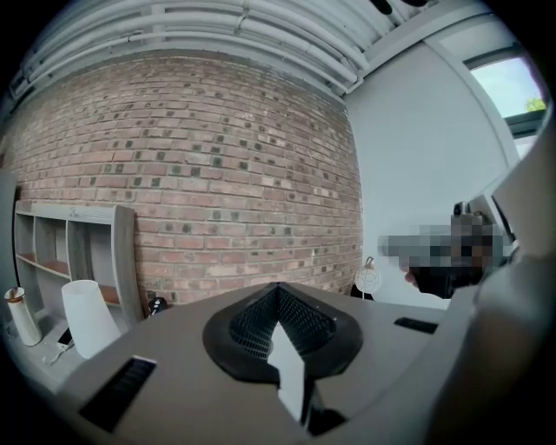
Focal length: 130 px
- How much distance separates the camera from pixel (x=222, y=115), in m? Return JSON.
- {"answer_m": 0.526}
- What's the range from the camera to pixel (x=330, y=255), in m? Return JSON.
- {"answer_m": 0.770}
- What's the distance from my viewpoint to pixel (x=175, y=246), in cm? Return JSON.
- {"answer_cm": 43.4}
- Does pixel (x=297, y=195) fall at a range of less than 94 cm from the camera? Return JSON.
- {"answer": true}
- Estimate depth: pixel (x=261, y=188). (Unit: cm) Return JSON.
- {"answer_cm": 60.0}
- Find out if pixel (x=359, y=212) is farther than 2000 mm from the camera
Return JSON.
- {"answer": false}
